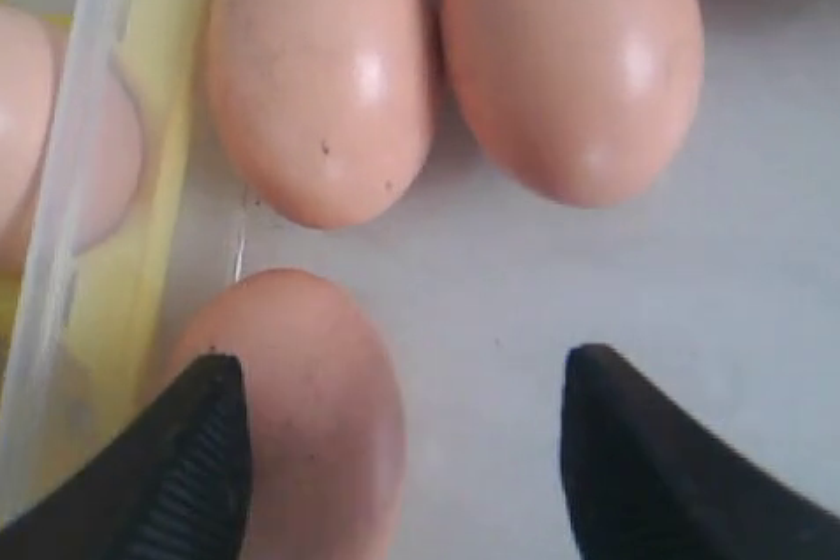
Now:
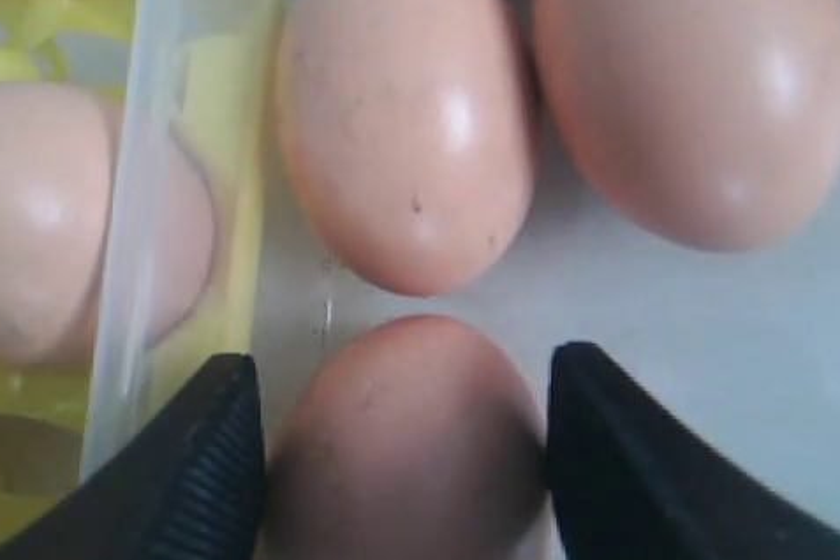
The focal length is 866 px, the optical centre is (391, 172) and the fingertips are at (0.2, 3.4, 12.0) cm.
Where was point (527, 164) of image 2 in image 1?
[426, 122]
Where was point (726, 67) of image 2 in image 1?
[595, 52]
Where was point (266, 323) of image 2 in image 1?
[182, 247]
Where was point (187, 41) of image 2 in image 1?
out of view
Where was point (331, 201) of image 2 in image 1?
[250, 136]
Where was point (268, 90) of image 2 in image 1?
[201, 34]
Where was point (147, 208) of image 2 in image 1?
[83, 128]
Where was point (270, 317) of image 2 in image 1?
[186, 242]
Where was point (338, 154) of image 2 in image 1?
[260, 95]
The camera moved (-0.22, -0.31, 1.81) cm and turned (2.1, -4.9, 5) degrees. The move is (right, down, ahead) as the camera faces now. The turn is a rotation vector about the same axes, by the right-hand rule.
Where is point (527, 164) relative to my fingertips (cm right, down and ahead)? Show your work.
Same point in image 1: (426, 122)
Lens distortion: small
Without the rotation = (426, 122) rotated by (-2.1, 4.9, -5) degrees = (497, 147)
Parallax in x = 497 - 527 = -30 px
Pixels from centre = 497 - 391 = 106 px
Depth = (focal length · move right - pixels from centre · move ahead) / parallax = (866 · (-0.22) - 106 · 1.81) / (-30) = (-190.52 - 191.86) / (-30) = -382.38 / (-30) = 12.7 cm
Right of the camera = (x - centre x) · depth / focal length = (527 - 391) · 12.7 / 866 = 2.0 cm
Down from the camera = (y - centre y) · depth / focal length = (164 - 172) · 12.7 / 866 = -0.1 cm
Offset = (right, down, depth) - fingertips = (2.0, -0.1, 12.7) - (0.2, 3.4, 12.0) = (1.8, -3.5, 0.7) cm
Between the fingers? no
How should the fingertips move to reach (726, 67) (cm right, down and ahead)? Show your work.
Same point in image 1: (595, 52)
Lens distortion: small
Without the rotation = (595, 52) rotated by (-2.1, 4.9, -5) degrees = (663, 61)
Parallax in x = 663 - 726 = -63 px
Pixels from centre = 663 - 391 = 272 px
Depth = (focal length · move right - pixels from centre · move ahead) / parallax = (866 · (-0.22) - 272 · 1.81) / (-63) = (-190.52 - 492.32) / (-63) = -682.84 / (-63) = 10.8 cm
Right of the camera = (x - centre x) · depth / focal length = (726 - 391) · 10.8 / 866 = 4.2 cm
Down from the camera = (y - centre y) · depth / focal length = (67 - 172) · 10.8 / 866 = -1.3 cm
Offset = (right, down, depth) - fingertips = (4.2, -1.3, 10.8) - (0.2, 3.4, 12.0) = (4.0, -4.7, -1.2) cm
Between the fingers? no
